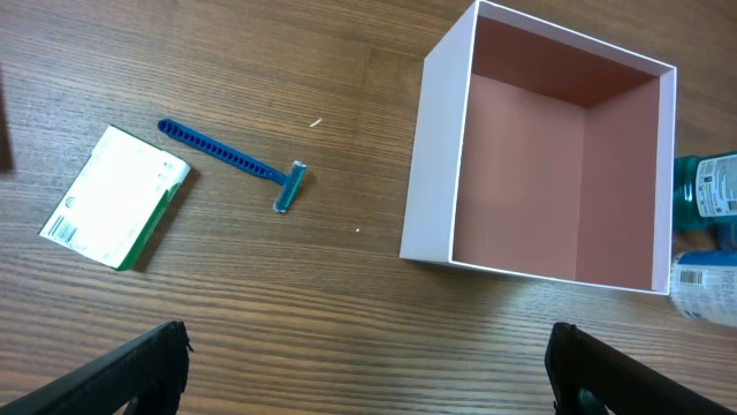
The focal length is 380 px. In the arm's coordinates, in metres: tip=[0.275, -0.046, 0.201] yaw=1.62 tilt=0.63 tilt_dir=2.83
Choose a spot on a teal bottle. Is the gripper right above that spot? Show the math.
Teal bottle: at (705, 174)
Where the gripper would land: (299, 280)
Error right in the image ≈ 0.388 m
Error up in the image ≈ 0.104 m
Image right, in the arm's axes = (cos(yaw), sin(yaw)) = (cos(1.62), sin(1.62)) = (-0.049, 0.999)
Image up, in the arm's axes = (-sin(yaw), cos(yaw)) = (-0.999, -0.049)
Move = error right × image right + error up × image up = 0.388 × (-0.049, 0.999) + 0.104 × (-0.999, -0.049) = (-0.123, 0.383) m
Goal = tip + move = (0.275, -0.046) + (-0.123, 0.383) = (0.152, 0.337) m
Distance to move = √((-0.123)² + 0.383²) = 0.402 m
Lined up (within 0.02 m)? 0.402 ≥ 0.02, so no
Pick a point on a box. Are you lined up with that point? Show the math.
Box: at (541, 174)
Where the gripper would land: (299, 280)
Error right in the image ≈ 0.235 m
Error up in the image ≈ 0.103 m
Image right, in the arm's axes = (cos(yaw), sin(yaw)) = (cos(1.62), sin(1.62)) = (-0.049, 0.999)
Image up, in the arm's axes = (-sin(yaw), cos(yaw)) = (-0.999, -0.049)
Move = error right × image right + error up × image up = 0.235 × (-0.049, 0.999) + 0.103 × (-0.999, -0.049) = (-0.114, 0.230) m
Goal = tip + move = (0.275, -0.046) + (-0.114, 0.230) = (0.161, 0.184) m
Distance to move = √((-0.114)² + 0.230²) = 0.257 m
Lined up (within 0.02 m)? 0.257 ≥ 0.02, so no
